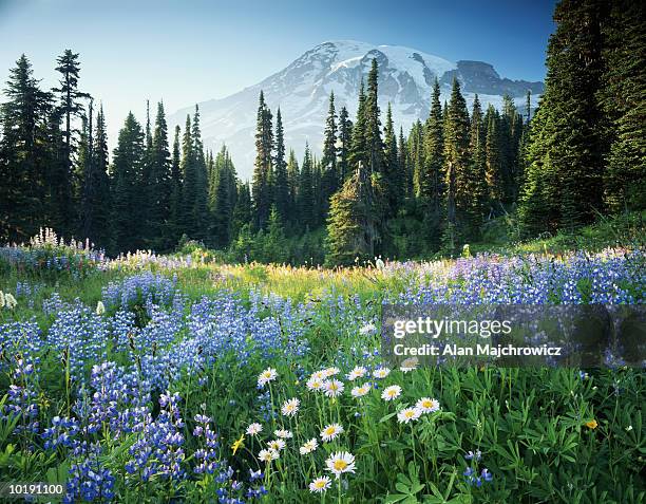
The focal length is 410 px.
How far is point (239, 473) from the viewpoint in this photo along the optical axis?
292 centimetres

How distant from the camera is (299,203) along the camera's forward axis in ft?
220

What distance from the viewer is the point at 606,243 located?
7.59m

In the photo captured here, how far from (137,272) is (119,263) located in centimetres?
169

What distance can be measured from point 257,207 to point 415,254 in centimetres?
2790

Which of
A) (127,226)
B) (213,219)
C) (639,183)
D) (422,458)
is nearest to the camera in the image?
(422,458)

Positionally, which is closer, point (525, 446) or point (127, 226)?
point (525, 446)

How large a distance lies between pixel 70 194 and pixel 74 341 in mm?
36718

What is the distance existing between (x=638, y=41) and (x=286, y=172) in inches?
2175

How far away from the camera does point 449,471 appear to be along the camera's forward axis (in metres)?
2.18

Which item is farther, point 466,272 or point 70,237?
point 70,237

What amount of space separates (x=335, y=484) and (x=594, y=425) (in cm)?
138

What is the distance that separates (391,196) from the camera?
4378 centimetres

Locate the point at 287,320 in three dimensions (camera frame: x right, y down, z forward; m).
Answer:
(-0.42, 0.82, 4.91)

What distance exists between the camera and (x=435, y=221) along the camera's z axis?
42.7 metres

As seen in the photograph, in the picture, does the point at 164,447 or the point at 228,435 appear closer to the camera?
the point at 164,447

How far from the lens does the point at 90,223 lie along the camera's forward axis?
35.8 meters

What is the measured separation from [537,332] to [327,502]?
71.2 inches

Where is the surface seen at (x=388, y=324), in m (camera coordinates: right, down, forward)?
(0.60, 0.66, 3.75)

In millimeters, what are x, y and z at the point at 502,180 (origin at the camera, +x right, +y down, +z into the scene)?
(24252, -9672, 55562)

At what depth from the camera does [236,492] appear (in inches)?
94.3

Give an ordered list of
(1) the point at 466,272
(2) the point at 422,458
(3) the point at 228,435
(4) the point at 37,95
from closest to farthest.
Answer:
(2) the point at 422,458
(3) the point at 228,435
(1) the point at 466,272
(4) the point at 37,95

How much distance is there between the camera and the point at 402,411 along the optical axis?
2225mm
